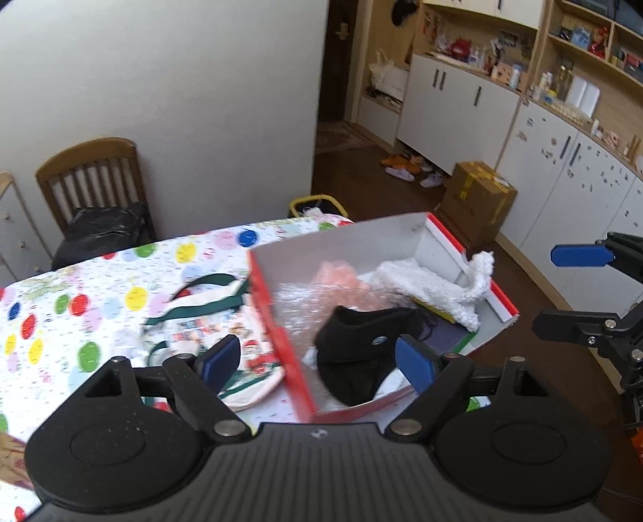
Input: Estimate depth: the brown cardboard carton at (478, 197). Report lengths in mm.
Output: 1543 mm
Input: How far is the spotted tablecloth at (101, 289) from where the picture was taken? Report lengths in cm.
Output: 40.8 cm
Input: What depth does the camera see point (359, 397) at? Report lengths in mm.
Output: 306 mm
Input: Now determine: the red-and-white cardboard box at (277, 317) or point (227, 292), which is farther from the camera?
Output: point (227, 292)
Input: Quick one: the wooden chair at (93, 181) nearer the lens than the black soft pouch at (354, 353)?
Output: no
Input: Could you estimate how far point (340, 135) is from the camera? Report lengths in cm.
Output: 270.6 cm
